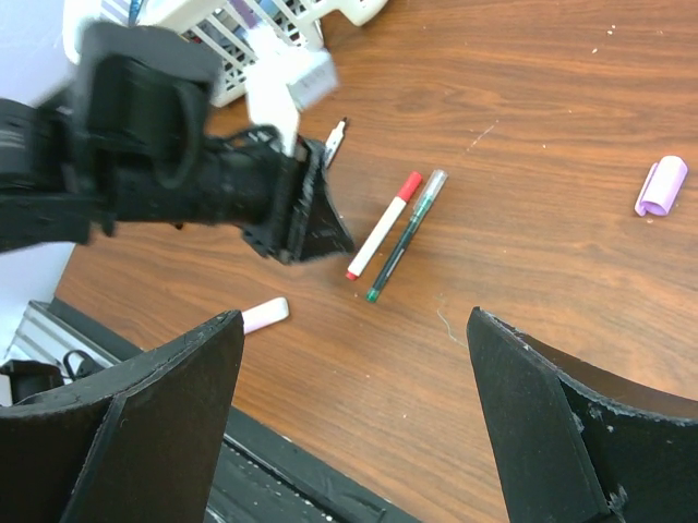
Q1. Which way could the dark pen at column 406, row 234 slide in the image and risk hitting the pale pink cap at column 661, row 185, left or right?
A1. Right.

Q2. Would pulling the pale pink cap at column 661, row 185 toward the dark pen at column 406, row 234 mean dragging it to the right in the image?
A2. No.

